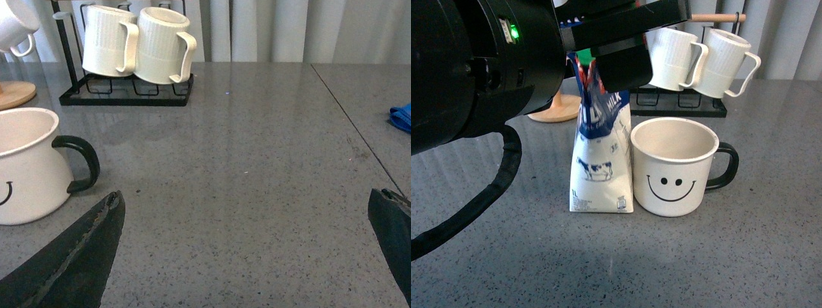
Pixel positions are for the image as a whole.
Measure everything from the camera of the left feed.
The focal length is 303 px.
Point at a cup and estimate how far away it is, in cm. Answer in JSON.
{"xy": [14, 163], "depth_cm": 25.1}
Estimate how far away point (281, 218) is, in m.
0.293
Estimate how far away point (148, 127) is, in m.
0.450
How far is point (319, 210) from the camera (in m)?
0.303
